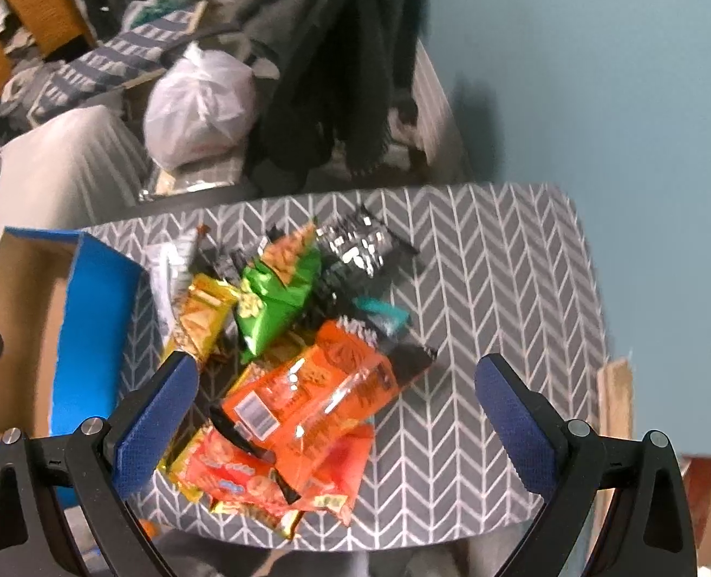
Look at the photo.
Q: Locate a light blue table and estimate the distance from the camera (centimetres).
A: not in the image
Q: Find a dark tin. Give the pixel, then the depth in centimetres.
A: dark tin not found
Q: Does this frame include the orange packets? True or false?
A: true
